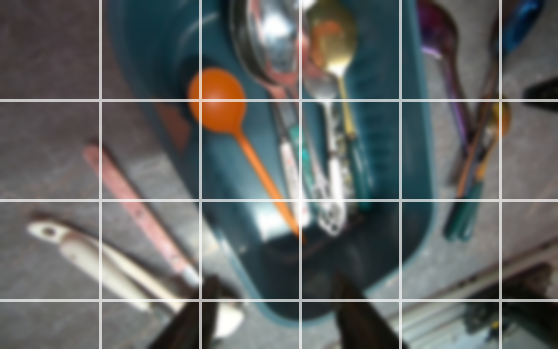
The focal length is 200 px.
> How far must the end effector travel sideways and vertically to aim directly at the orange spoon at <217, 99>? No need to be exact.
Left by 0.04 meters, up by 0.07 meters
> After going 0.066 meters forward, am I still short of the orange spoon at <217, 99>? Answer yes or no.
Yes
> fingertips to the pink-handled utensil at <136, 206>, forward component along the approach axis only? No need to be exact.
Approx. 0.06 meters
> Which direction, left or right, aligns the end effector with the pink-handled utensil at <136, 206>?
Left
